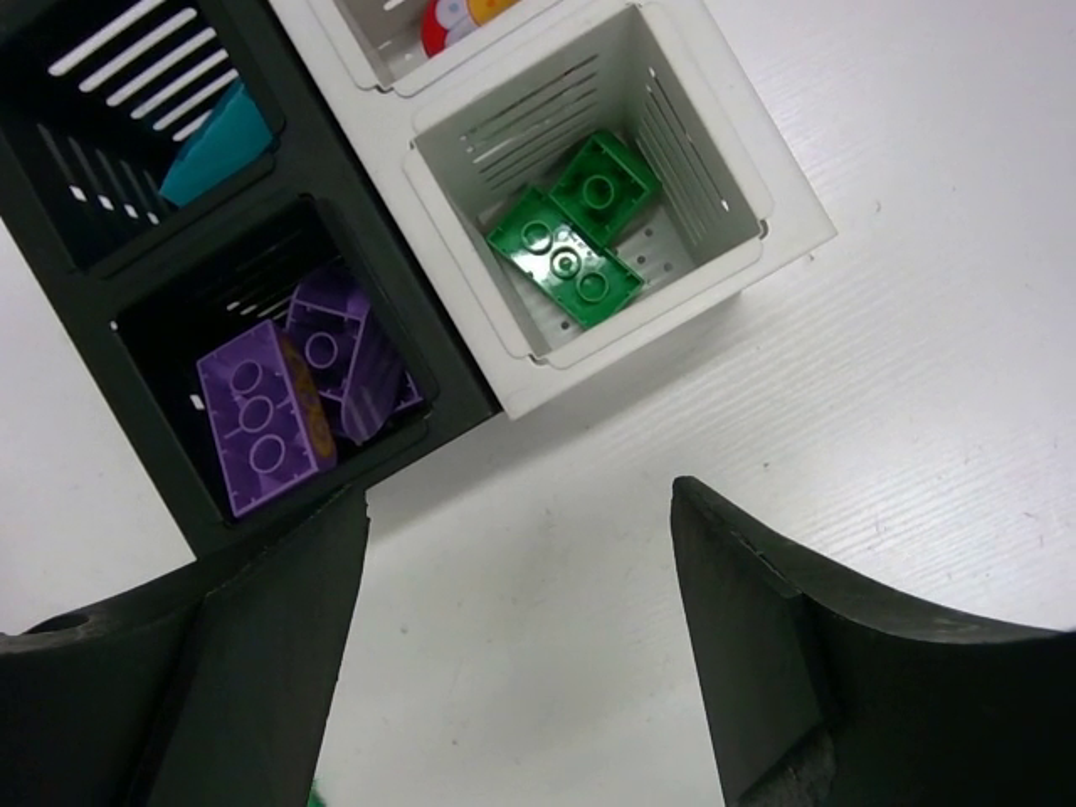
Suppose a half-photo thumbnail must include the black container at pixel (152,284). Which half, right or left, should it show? left
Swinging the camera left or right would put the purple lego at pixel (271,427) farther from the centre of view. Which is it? right
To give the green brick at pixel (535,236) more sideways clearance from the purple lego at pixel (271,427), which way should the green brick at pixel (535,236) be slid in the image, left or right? right
